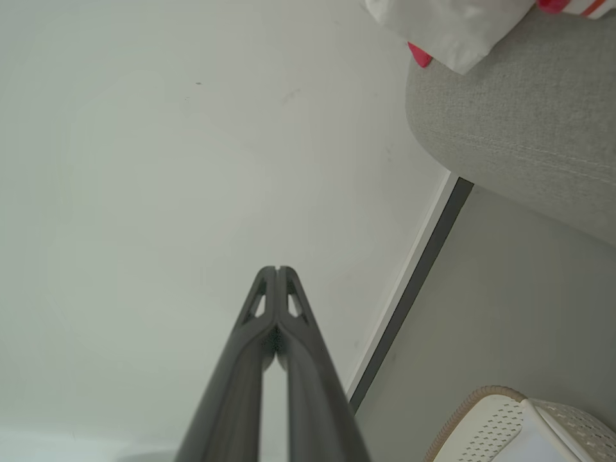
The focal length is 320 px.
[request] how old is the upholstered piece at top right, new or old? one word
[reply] Unknown
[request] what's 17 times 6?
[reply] 17 times 6 is 102.
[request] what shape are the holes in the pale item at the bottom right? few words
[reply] Small rounded ovals
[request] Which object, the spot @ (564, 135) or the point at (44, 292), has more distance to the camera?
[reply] the point at (44, 292)
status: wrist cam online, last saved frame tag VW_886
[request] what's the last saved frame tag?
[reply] The last saved frame tag is VW_886.
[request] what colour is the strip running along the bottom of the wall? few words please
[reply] Dark grey
